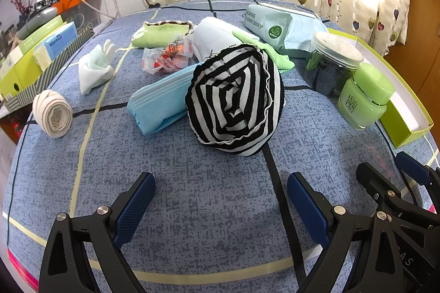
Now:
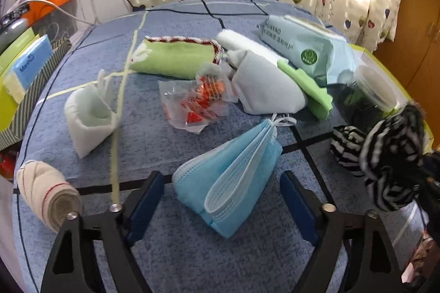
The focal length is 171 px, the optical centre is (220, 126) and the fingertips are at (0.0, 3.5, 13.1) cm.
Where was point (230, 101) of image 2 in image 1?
[185, 56]
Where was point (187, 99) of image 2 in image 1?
[158, 56]
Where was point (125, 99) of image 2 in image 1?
[123, 63]
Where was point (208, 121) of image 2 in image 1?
[167, 68]
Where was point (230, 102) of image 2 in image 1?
[187, 57]
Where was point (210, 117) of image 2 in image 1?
[170, 66]
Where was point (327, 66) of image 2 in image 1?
[285, 35]
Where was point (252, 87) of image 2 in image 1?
[203, 45]
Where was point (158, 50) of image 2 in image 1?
[152, 30]
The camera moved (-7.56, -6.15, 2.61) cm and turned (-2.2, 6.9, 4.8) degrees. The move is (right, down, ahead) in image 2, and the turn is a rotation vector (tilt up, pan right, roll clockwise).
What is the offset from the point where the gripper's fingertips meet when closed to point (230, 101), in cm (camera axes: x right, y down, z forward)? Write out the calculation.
Match in image 1: (185, 56)
Lens distortion: small
With the camera's turn undone = (185, 56) rotated by (2.2, -6.9, -4.8) degrees = (156, 50)
Disparity in x = 156 − 230 = -74 px
Pixels from centre = 156 − 220 = -64 px
Depth = (focal length × move right − pixels from centre × move ahead) / disparity = (171 × (-7.56) − (-64) × 2.61) / (-74) = (-1292.76 − (-167.04)) / (-74) = -1125.72 / (-74) = 15.2 cm
Right of the camera = (x − centre x) × depth / focal length = (230 − 220) × 15.2 / 171 = 0.9 cm
Down from the camera = (y − centre y) × depth / focal length = (101 − 126) × 15.2 / 171 = -2.2 cm
From the fingertips = (right, down, depth) − fingertips = (0.9, -2.2, 15.2) − (0.0, 3.5, 13.1) = (0.9, -5.7, 2.1) cm
Between the fingers? no
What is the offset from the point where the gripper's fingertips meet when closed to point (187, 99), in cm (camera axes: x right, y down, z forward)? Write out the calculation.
Match in image 1: (158, 56)
Lens distortion: too large to triangulate
Estimated depth ≈ 14.5 cm
Right of the camera ≈ -2.9 cm
Down from the camera ≈ -2.4 cm
From the fingertips = (right, down, depth) − fingertips = (-2.9, -2.4, 14.5) − (0.0, 3.5, 13.1) = (-2.9, -5.9, 1.4) cm
Between the fingers? no
